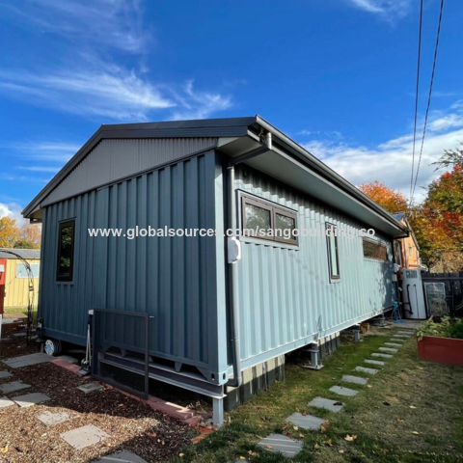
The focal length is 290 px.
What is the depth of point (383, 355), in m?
5.227
